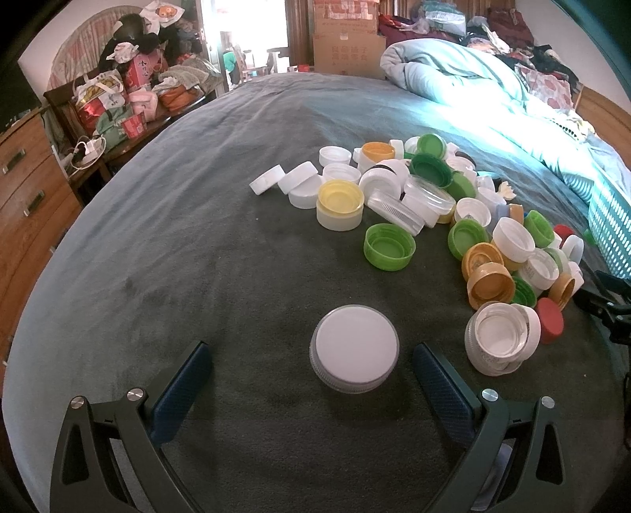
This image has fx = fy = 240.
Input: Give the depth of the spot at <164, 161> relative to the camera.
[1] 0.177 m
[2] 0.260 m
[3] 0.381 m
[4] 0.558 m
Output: 2
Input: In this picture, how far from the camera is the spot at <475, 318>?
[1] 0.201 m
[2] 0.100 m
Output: 2
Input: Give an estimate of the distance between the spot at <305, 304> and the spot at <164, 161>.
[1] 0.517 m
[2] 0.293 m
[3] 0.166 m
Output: 2
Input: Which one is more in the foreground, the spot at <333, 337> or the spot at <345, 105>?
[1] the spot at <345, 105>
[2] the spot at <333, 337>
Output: 2
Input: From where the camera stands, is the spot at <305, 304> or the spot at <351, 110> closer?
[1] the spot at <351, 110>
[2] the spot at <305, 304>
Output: 2
